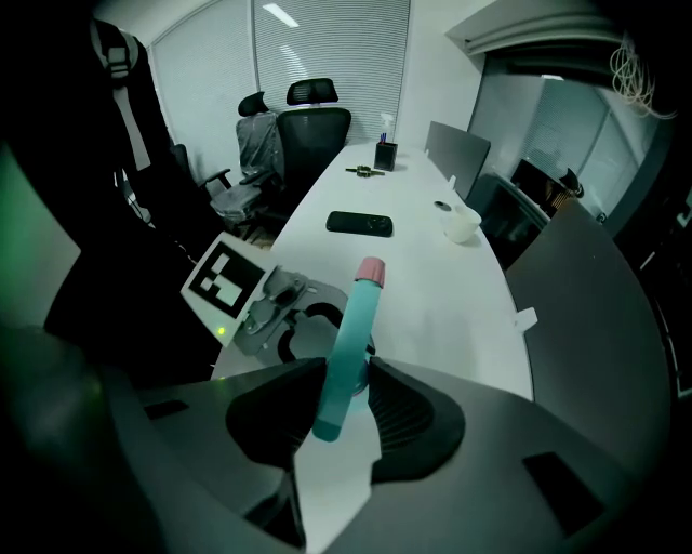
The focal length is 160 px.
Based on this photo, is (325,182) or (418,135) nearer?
(325,182)

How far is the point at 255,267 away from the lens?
0.137 meters

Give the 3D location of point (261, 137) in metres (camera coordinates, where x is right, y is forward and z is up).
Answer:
(-0.672, 0.947, 1.077)

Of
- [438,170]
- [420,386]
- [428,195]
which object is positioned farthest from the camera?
[438,170]

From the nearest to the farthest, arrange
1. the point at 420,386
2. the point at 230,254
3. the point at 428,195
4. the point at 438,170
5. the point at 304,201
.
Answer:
the point at 420,386, the point at 230,254, the point at 304,201, the point at 428,195, the point at 438,170

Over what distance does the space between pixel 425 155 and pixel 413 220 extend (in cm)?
93.9

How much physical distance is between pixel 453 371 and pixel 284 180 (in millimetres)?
1504

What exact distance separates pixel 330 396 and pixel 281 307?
0.103m

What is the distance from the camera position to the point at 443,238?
400 mm

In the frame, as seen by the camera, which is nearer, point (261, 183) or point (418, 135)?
point (261, 183)

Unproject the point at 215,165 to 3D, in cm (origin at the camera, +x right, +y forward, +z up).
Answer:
(-141.3, 125.4, 120.1)

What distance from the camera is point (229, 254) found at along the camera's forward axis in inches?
4.98

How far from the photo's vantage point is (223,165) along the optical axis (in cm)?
124.3

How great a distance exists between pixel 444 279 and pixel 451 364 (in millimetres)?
172

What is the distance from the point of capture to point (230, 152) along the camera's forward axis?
3.750 ft

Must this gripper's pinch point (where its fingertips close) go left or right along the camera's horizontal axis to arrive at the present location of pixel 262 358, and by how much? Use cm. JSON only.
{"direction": "left", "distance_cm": 8.2}

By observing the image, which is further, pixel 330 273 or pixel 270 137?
pixel 270 137

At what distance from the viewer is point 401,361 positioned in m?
0.229

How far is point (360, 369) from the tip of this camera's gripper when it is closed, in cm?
2.0

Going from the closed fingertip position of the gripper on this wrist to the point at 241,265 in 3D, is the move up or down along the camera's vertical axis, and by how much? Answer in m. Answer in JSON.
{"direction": "up", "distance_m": 0.064}

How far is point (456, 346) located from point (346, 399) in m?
0.248

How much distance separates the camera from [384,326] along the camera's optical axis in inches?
10.38

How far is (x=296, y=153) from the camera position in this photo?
1003mm

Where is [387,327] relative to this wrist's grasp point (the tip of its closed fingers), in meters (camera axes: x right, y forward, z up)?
(0.073, 0.156, -0.030)

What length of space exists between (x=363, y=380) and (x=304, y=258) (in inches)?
11.59

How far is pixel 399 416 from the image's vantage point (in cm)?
6.2

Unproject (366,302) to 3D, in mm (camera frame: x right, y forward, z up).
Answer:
(11, 103, -16)
